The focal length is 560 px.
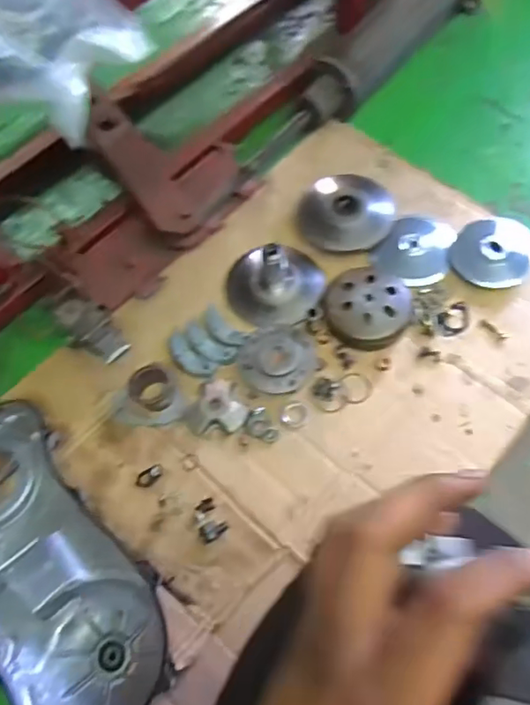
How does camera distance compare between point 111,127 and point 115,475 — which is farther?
point 111,127

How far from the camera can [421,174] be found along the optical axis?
983mm

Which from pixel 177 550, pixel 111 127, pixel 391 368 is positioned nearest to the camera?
pixel 177 550

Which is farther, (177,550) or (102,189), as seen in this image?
(102,189)

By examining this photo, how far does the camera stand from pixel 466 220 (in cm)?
90.2

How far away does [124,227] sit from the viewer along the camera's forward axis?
35.82 inches

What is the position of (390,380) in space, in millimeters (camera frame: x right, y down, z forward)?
(181, 41, 795)

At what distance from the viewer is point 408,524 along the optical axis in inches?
7.61

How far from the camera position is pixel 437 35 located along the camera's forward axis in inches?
46.56

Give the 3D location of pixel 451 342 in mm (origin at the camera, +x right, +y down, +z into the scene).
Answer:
(286, -15, 844)

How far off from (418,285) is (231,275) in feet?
0.987

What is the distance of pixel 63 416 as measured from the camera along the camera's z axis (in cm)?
82.2

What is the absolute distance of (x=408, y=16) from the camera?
3.694ft

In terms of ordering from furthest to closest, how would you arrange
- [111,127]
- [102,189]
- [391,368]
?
1. [102,189]
2. [111,127]
3. [391,368]

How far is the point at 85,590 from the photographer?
66.7 centimetres

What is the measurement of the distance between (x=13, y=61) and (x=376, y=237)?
0.661 meters

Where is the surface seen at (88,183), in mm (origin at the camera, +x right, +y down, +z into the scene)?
(-338, -323, 1105)

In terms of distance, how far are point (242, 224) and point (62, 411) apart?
0.406 meters

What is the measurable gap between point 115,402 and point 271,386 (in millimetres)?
233

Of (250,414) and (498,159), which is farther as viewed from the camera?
(498,159)

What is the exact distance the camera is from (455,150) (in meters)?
1.024

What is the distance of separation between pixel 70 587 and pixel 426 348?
56.9 cm

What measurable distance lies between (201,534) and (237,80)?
0.880 metres
